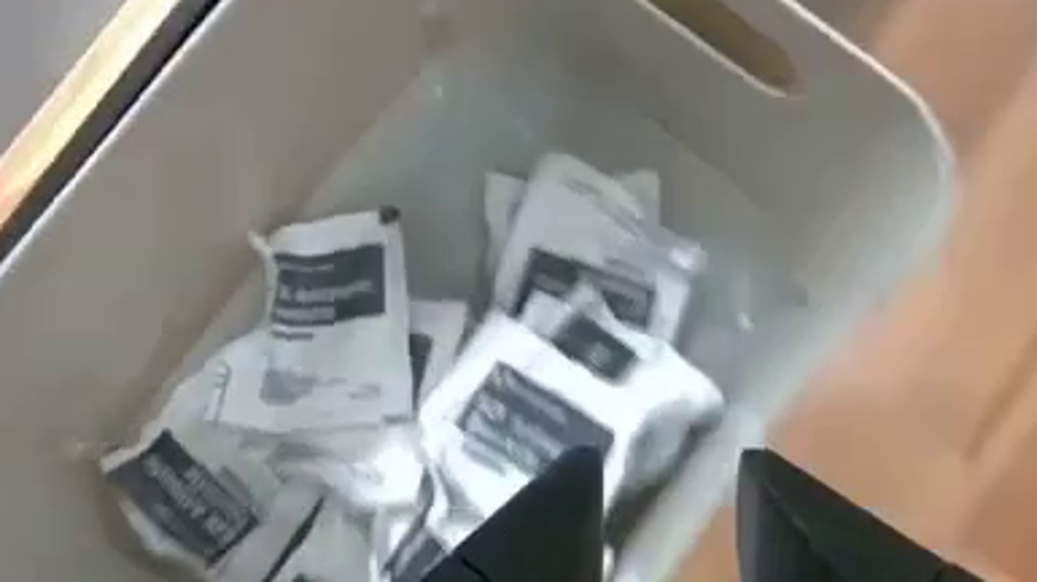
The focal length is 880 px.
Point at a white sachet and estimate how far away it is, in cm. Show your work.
Location: (332, 383)
Edges: (304, 225), (317, 426)
Size in pixels = sqrt((317 - 304)**2 + (426 - 225)**2) = 201 px
Actual size ~ 5.4 cm
Depth = focal length * actual size / size in pixels = 880 * 5.4 / 201 = 23.6 cm
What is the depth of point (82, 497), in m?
0.214
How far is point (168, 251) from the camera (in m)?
0.200
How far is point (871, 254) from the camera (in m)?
0.188
